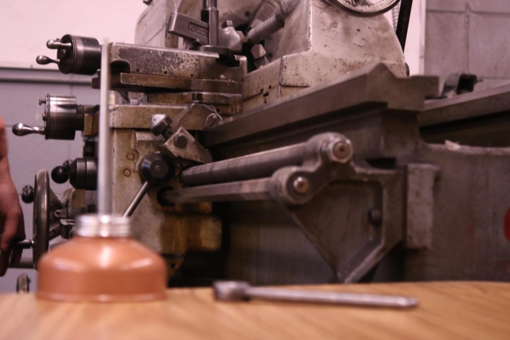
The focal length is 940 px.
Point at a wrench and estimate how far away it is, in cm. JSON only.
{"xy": [306, 296], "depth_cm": 90.9}
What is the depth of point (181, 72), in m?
1.707
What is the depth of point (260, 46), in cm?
193.0
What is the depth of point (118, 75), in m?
1.679
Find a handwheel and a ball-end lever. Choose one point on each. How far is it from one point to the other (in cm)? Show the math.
Handwheel: at (41, 216), depth ≈ 165.5 cm
Ball-end lever: at (27, 129), depth ≈ 174.2 cm
Difference in the image plane ≈ 16.3 cm
Depth difference = 174.2 − 165.5 = 8.7 cm
Straight-line distance = √(difference in the image plane² + depth difference²) = √(16.3² + 8.7²) = 18.5 cm
